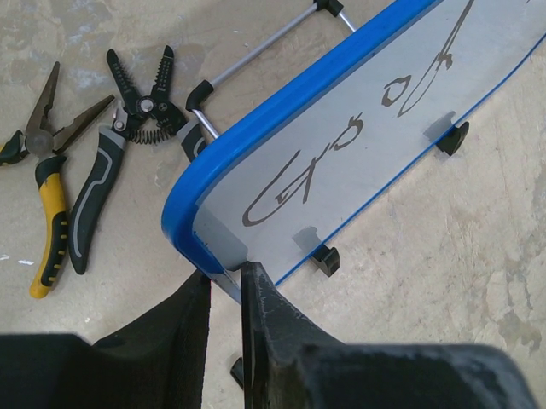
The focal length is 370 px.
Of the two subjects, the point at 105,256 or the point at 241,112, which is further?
the point at 241,112

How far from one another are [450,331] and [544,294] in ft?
0.340

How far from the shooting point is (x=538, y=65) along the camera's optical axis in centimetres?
36.3

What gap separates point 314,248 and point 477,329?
17.8 centimetres

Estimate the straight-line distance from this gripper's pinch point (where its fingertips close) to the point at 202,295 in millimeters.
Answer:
38

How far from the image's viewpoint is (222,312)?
275mm

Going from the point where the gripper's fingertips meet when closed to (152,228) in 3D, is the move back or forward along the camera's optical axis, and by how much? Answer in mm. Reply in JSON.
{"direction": "forward", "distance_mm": 119}

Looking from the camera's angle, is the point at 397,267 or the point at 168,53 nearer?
the point at 168,53

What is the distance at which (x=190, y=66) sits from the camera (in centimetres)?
28.1

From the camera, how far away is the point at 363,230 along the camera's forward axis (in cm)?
30.7

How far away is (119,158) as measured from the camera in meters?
0.255

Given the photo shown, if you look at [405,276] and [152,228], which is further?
[405,276]

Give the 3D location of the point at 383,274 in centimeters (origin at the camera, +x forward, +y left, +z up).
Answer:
(30.9, -9.1, -5.8)

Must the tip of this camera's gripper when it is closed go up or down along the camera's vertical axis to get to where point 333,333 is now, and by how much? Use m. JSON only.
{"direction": "down", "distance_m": 0.078}

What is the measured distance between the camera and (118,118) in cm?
25.8

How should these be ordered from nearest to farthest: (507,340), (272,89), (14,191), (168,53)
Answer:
(14,191), (168,53), (272,89), (507,340)

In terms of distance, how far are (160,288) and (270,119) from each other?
0.222 metres

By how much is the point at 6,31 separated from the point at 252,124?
0.909ft

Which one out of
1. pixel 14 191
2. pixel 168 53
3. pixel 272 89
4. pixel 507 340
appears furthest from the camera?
pixel 507 340

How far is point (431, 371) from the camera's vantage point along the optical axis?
0.034 meters

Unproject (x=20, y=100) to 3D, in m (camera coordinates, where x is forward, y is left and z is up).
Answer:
(0.249, 0.180, 0.074)

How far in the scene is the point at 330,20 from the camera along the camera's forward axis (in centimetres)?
31.3

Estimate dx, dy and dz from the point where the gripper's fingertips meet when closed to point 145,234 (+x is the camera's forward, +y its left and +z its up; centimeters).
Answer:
(11.7, 7.7, 0.3)

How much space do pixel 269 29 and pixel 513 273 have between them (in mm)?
304

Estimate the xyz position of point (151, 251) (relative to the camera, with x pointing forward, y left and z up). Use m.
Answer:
(0.265, 0.090, -0.035)

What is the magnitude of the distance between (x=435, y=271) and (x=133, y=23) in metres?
0.317

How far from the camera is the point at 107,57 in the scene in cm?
26.1
